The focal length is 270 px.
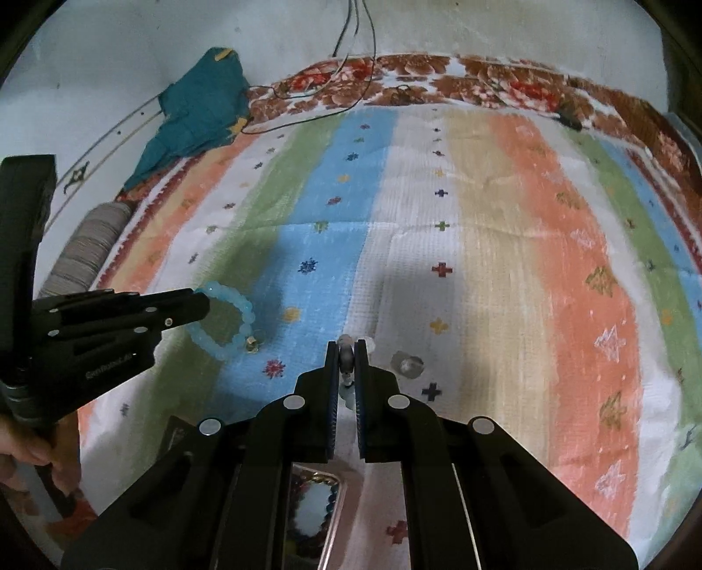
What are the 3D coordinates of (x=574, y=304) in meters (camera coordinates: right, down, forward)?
(0.220, 0.017, 0.198)

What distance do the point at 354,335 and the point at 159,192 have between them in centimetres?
67.5

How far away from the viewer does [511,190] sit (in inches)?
11.71

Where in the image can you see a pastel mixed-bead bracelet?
(346, 356)

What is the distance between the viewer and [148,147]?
0.627m

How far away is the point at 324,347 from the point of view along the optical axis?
0.237 metres

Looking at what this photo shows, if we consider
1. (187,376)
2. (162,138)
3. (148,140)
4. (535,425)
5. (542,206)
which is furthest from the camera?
(148,140)

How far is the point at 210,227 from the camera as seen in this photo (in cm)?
37.9

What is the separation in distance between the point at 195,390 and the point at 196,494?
23.2 centimetres

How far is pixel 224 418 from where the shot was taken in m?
0.211

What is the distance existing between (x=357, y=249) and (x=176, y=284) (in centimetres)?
25.8

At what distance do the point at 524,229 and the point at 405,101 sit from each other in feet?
1.579

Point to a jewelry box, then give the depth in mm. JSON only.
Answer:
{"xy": [314, 513], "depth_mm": 150}

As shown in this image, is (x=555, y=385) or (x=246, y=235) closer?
(x=555, y=385)

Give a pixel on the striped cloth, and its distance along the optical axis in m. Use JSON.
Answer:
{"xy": [504, 262], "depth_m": 0.239}

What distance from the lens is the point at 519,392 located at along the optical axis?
174 millimetres

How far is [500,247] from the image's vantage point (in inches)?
9.81

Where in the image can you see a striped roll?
(88, 250)

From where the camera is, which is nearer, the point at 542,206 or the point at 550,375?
the point at 550,375

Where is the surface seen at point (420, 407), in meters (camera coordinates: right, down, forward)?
(0.022, 0.037, 0.076)

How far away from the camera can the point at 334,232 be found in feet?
1.033
